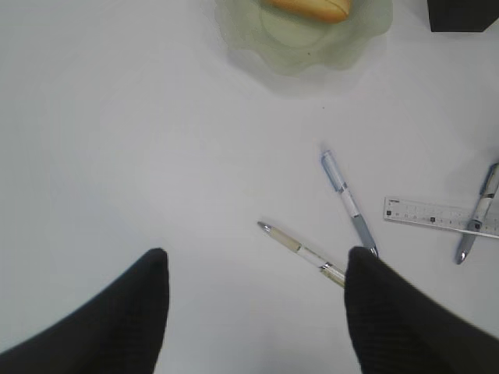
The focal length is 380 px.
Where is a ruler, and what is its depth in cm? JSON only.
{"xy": [442, 217], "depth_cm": 46.2}
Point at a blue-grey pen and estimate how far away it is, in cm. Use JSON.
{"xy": [330, 165], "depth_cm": 46.1}
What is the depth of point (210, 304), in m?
0.438
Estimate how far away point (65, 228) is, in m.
0.448
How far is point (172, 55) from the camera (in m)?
0.485
